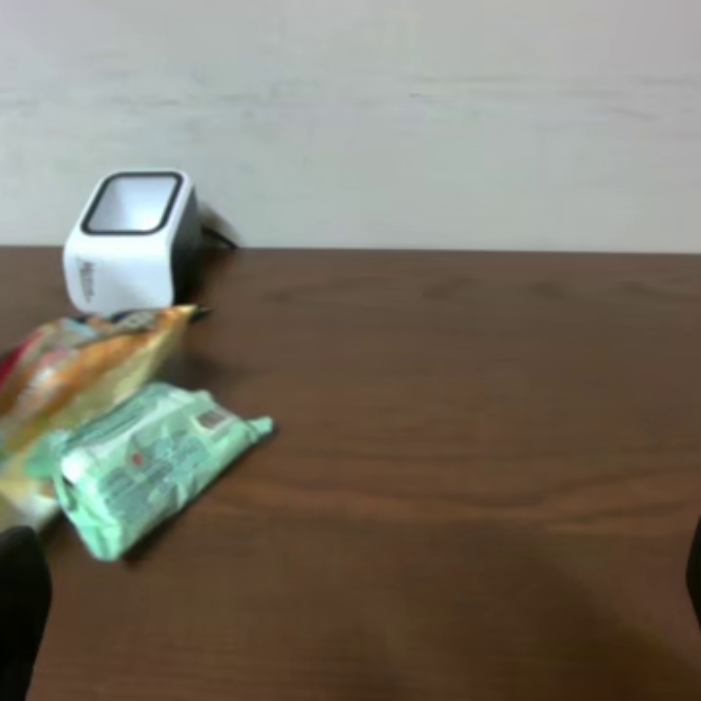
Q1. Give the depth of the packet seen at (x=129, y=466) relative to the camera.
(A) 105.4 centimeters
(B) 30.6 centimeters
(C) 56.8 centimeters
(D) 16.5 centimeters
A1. (B)

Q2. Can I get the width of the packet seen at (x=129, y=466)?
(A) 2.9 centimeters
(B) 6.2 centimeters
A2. (B)

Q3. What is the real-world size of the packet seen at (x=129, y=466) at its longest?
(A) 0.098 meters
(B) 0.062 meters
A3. (A)

